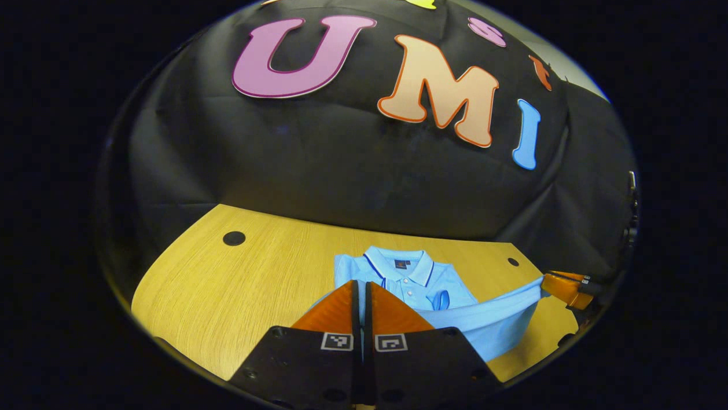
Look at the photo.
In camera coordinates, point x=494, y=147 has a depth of 0.39 m.
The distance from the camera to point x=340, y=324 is 0.08 m.
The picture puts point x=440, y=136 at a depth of 0.37 m.
